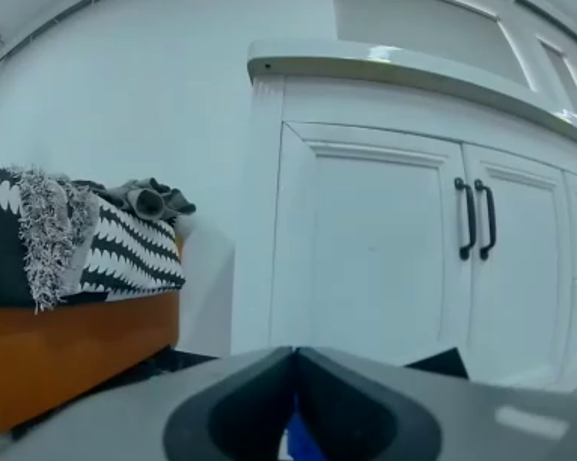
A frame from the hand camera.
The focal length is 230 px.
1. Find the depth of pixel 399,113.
0.315 m or so.
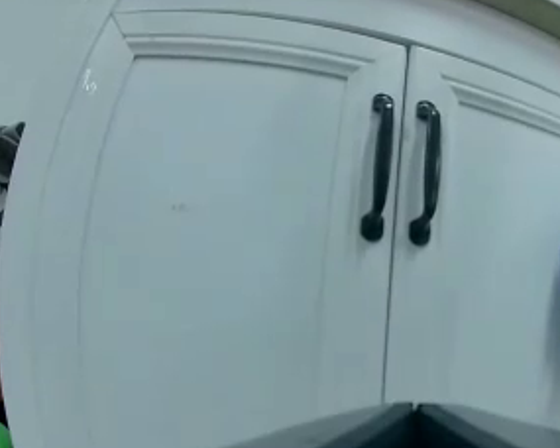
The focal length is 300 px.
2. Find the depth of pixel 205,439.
0.206 m or so.
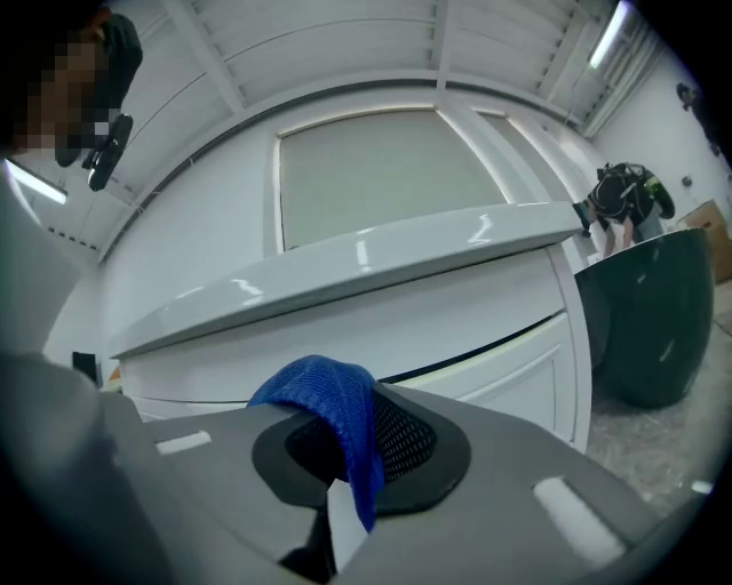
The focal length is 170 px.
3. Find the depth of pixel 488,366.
0.158 m or so.
